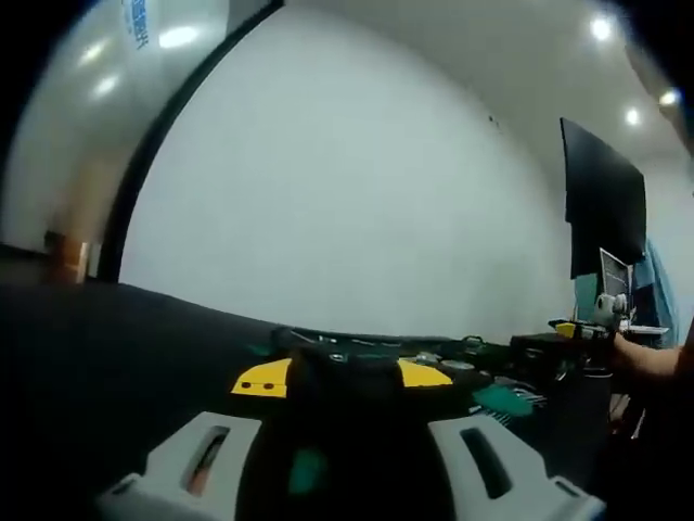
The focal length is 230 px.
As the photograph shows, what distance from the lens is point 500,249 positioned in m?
1.103

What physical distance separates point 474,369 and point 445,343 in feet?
0.778

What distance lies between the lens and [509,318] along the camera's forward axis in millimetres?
1131

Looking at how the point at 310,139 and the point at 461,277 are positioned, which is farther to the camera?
the point at 461,277

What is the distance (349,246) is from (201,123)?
0.665 meters

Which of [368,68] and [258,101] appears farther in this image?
[368,68]

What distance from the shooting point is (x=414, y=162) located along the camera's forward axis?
872 millimetres

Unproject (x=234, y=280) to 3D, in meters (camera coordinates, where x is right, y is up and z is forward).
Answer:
(-0.323, -0.058, 0.575)

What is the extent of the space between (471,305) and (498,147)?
1166 millimetres

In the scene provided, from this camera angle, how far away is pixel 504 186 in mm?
1204

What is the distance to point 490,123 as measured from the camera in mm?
1267

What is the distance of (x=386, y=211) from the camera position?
79.3cm

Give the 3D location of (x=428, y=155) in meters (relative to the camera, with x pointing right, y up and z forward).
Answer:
(0.347, 0.466, 0.916)

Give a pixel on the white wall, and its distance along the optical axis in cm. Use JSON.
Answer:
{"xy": [358, 206], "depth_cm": 74.7}

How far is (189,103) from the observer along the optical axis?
0.506 m

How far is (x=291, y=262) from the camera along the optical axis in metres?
0.647

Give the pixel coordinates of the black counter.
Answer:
[98, 347]

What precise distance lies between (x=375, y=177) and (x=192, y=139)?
653mm

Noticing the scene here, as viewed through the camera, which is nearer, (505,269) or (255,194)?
(255,194)
